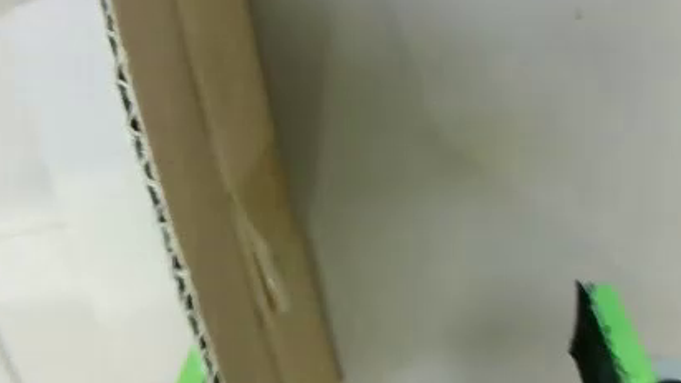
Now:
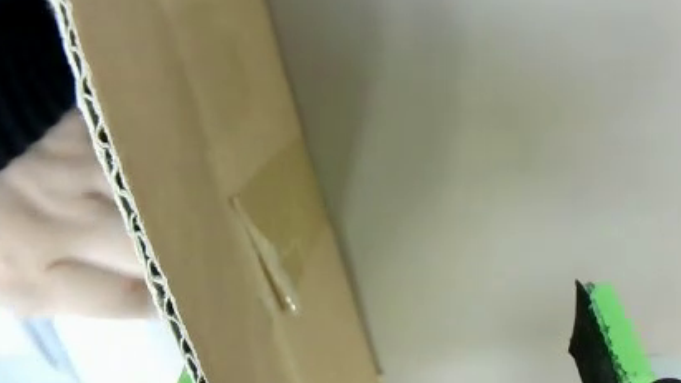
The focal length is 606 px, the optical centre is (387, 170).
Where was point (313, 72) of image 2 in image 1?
[290, 76]
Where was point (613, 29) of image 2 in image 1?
[581, 45]
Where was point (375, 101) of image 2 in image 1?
[350, 107]
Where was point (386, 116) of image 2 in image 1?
[361, 122]
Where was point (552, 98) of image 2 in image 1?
[521, 109]
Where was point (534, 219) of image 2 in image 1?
[500, 225]
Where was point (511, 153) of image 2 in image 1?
[480, 161]
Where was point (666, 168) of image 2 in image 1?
[625, 177]
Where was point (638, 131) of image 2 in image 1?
[600, 142]
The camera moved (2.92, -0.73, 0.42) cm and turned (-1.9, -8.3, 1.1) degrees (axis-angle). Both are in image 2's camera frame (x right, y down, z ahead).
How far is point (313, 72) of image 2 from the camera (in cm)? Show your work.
In image 1: (290, 76)
Lens distortion: small
Without the rotation = (290, 76) rotated by (1.9, 8.3, -1.1) degrees = (376, 58)
Shift in x = 376 − 313 = 63 px
Pixels from centre = 376 − 387 = -11 px
Depth = (focal length × move right − pixels from centre × move ahead) / shift = (606 × 2.92 − (-11) × 0.42) / 63 = (1769.52 − (-4.62)) / 63 = 1774.14 / 63 = 28.2 cm
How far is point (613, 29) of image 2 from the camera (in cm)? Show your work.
In image 1: (581, 45)
Lens distortion: too large to triangulate
Depth by eye ≈ 25.5 cm
